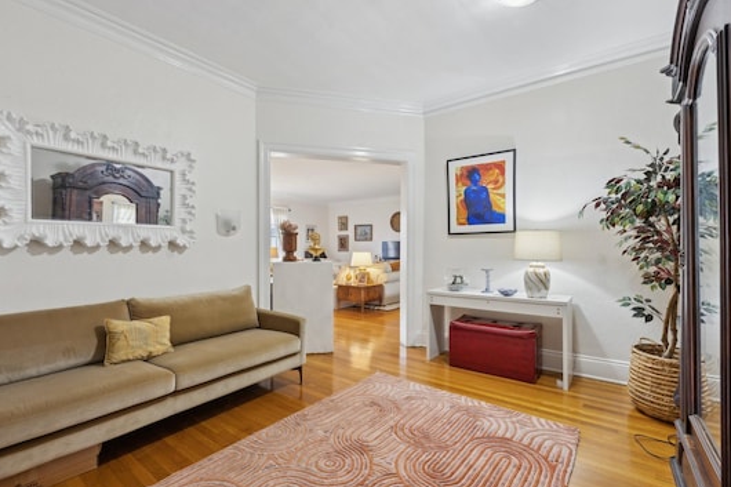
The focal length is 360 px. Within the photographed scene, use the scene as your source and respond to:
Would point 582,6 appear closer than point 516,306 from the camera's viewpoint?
Yes

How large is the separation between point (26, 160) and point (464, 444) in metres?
3.17

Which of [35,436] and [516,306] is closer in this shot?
[35,436]

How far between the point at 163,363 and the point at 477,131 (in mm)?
3535

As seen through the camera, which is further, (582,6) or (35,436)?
(582,6)

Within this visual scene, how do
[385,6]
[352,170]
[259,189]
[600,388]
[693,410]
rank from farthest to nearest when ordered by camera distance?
[352,170] → [259,189] → [600,388] → [385,6] → [693,410]

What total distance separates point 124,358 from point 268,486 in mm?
1245

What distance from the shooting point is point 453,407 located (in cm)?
258

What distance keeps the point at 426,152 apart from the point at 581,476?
326cm

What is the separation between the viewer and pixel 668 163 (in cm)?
252

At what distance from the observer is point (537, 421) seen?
2387mm

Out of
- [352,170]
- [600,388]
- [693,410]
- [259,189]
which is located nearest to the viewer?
[693,410]

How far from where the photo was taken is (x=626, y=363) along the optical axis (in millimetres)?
3057

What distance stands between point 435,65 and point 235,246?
252cm

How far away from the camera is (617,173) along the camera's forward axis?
3.10 meters

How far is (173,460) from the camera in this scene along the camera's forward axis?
76.3 inches

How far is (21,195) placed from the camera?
2123 millimetres

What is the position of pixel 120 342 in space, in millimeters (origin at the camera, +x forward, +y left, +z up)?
(2213, 1567, -634)

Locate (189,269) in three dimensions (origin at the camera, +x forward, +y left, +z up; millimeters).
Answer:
(3069, 1547, -230)

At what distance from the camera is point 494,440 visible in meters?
2.15

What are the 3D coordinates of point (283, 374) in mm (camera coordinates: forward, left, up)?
(3253, 764, -1211)

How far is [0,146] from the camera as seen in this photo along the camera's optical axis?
2.05 meters

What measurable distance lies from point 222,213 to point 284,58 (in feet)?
4.89
